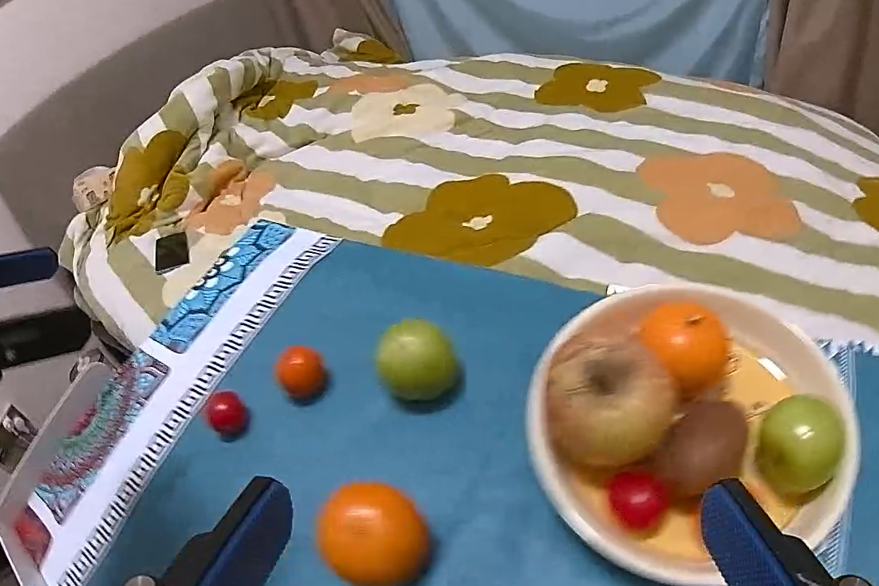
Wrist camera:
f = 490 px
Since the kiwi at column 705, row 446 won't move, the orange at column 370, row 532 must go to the right in the image to meet it.
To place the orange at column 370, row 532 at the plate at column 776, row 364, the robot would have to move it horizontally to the right in the image.
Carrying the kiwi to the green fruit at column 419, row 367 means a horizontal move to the left in the frame.
